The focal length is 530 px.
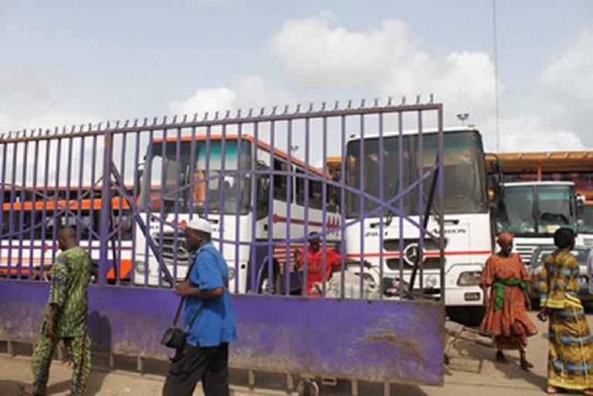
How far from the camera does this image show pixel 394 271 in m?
7.24

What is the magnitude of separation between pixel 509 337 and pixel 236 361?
333 cm

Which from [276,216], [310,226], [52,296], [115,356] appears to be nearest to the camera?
[52,296]

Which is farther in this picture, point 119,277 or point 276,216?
point 276,216

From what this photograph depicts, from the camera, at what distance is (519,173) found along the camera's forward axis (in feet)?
66.1

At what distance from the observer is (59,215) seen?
20.0 feet

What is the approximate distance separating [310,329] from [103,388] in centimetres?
220

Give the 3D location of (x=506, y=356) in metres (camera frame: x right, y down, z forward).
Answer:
(2.76, 2.08, 7.00)

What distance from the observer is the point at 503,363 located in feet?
21.5

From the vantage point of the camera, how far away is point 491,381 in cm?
569

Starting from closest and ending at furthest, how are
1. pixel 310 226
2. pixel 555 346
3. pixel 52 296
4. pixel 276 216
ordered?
pixel 52 296
pixel 555 346
pixel 276 216
pixel 310 226

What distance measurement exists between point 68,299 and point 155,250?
105 cm

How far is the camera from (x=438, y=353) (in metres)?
4.54

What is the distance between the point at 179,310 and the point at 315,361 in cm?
150

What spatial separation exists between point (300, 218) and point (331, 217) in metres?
0.81

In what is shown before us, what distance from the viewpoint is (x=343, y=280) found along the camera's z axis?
485 cm

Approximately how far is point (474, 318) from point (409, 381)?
495 cm

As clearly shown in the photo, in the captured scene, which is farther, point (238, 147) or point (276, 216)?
point (276, 216)

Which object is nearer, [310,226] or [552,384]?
[552,384]

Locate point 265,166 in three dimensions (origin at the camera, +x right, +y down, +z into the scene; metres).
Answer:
(-0.46, -0.46, 7.82)

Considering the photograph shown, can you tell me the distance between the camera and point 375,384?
548cm

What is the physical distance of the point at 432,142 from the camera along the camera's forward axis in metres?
7.41

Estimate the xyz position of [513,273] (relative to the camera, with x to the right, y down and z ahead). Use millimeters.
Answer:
(2594, 898, 6336)
